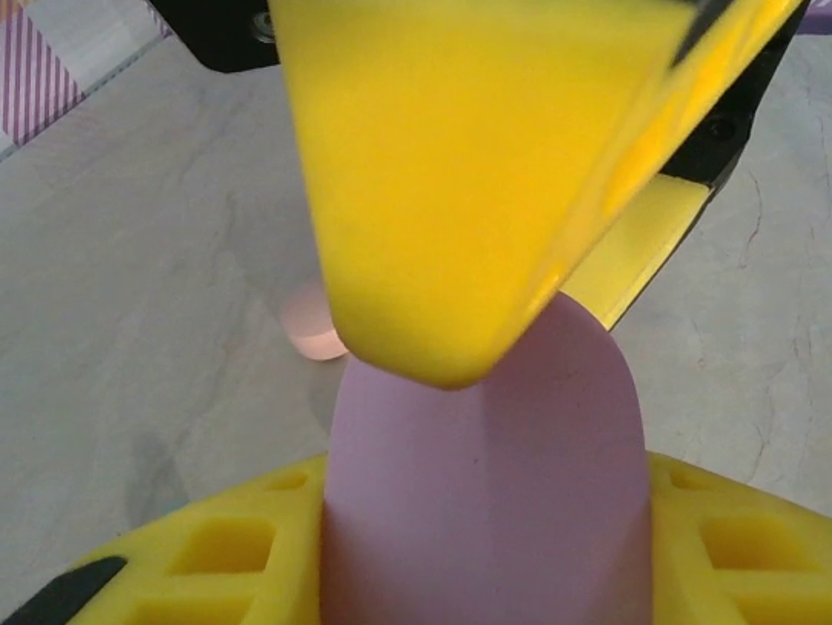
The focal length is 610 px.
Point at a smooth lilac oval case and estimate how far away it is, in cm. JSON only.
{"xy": [484, 478], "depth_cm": 7.0}
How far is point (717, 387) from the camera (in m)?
0.264
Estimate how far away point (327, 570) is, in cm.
7.0
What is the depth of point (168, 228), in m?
0.405
